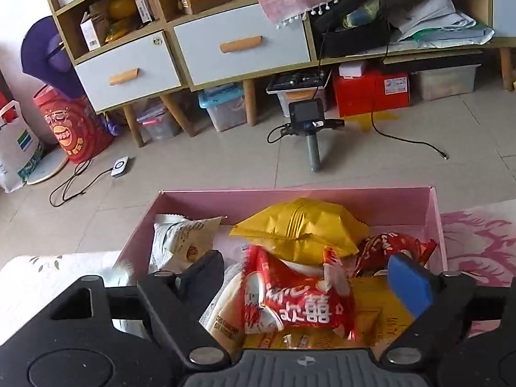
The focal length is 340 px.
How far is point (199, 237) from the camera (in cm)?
25.2
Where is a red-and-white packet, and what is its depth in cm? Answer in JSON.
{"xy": [302, 303], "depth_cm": 15.7}
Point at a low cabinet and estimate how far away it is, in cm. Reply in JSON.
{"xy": [238, 47], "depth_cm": 86.6}
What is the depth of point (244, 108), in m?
1.07
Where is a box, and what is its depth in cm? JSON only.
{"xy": [435, 215], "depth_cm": 22.6}
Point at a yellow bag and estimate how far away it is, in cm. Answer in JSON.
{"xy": [302, 224], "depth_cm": 19.0}
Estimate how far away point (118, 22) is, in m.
0.91
